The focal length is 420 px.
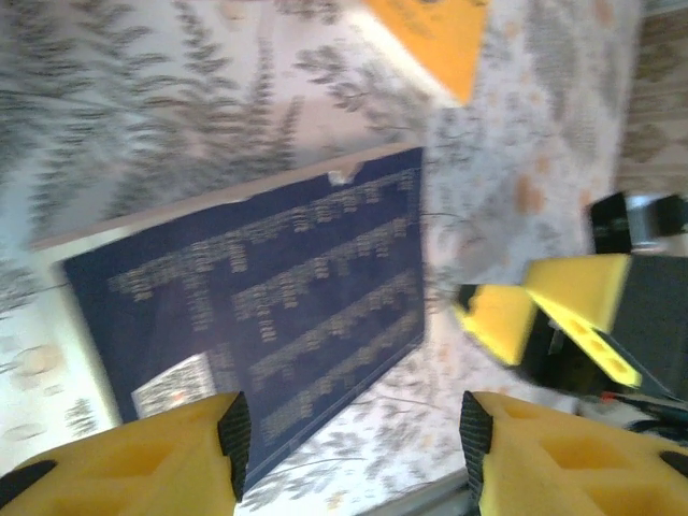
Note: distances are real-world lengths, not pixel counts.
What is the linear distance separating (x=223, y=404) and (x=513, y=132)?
0.358 metres

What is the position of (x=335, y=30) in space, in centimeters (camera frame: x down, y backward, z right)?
(-11.2, -20.4, -0.6)

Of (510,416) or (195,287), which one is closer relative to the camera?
(510,416)

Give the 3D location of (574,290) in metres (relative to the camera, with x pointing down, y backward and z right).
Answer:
(0.014, -0.176, 0.096)

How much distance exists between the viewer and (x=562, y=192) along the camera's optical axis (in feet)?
1.585

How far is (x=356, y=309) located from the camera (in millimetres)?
218

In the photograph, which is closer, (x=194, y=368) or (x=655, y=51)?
(x=194, y=368)

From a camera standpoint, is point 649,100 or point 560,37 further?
point 649,100

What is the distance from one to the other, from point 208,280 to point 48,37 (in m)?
0.086

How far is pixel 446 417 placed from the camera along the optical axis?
33.5cm

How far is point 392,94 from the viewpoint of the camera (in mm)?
241

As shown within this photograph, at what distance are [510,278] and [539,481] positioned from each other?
361mm

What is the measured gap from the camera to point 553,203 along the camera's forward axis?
46.2 centimetres

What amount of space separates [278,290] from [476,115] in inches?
8.86

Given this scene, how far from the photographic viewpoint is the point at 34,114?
0.402 feet

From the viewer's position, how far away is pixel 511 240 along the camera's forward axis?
0.388 metres

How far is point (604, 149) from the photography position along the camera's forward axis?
59.8cm
